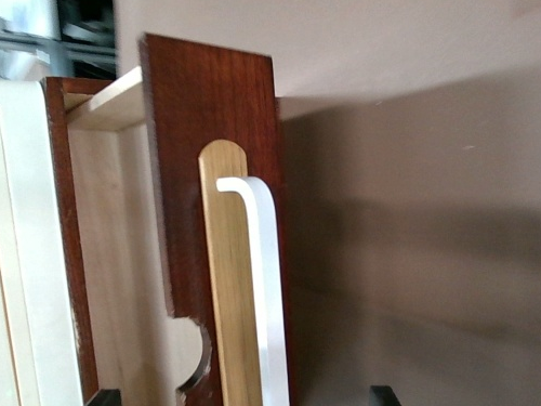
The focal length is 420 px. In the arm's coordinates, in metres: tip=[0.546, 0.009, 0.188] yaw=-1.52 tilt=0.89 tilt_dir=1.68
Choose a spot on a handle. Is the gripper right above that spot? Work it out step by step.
Handle: at (267, 331)
Spot straight below the gripper: (471, 277)
Error right in the picture ~ -0.033 m
Error up in the picture ~ -0.006 m
Picture right, in the arm's axes = (cos(yaw), sin(yaw)) = (cos(-1.52), sin(-1.52)) = (0.051, -0.999)
Picture up, in the arm's axes = (-sin(yaw), cos(yaw)) = (0.999, 0.051)
Move = error right * picture right + error up * picture up = -0.033 * (0.051, -0.999) + (-0.006) * (0.999, 0.051) = (-0.008, 0.033) m
Goal = tip + move = (0.546, 0.009) + (-0.008, 0.033) = (0.538, 0.042) m
Distance to move = sqrt((-0.008)**2 + 0.033**2) = 0.034 m
Lined up (within 0.02 m)? 0.034 >= 0.02, so no
